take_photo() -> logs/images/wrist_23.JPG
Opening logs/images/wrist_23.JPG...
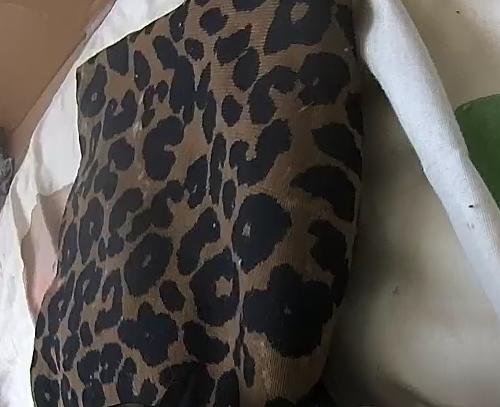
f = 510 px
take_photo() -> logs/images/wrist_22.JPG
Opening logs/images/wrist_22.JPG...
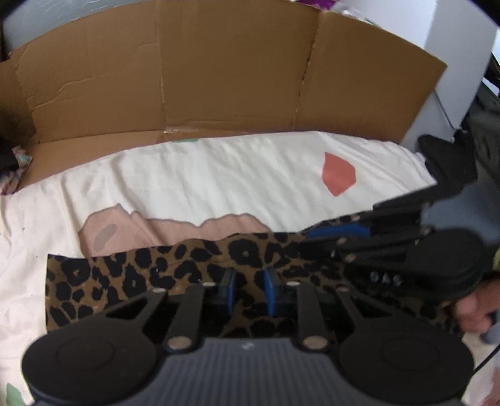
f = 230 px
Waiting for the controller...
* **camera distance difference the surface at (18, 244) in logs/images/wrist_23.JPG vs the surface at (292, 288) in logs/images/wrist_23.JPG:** 359 millimetres
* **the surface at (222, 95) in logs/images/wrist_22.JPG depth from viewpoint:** 283 millimetres
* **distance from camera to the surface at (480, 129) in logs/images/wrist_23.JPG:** 127 millimetres
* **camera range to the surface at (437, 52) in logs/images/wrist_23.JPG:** 139 millimetres
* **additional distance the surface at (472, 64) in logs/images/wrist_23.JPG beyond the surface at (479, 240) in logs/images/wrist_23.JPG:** 26 millimetres
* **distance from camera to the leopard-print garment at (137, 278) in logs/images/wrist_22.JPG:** 169 millimetres
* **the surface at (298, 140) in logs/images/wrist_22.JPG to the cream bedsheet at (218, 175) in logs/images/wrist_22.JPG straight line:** 134 millimetres
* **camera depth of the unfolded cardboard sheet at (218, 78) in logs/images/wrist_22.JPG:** 264 millimetres
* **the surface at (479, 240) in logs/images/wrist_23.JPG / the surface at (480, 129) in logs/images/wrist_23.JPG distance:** 38 millimetres
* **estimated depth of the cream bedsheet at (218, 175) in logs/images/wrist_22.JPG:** 261 millimetres
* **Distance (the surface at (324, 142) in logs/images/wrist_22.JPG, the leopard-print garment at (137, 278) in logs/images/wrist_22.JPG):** 302 millimetres
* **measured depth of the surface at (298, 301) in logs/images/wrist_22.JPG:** 86 millimetres
